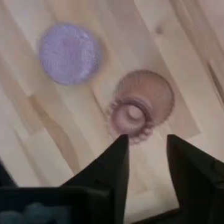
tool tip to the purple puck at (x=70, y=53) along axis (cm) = 11.2
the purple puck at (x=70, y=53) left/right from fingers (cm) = left: 7.3
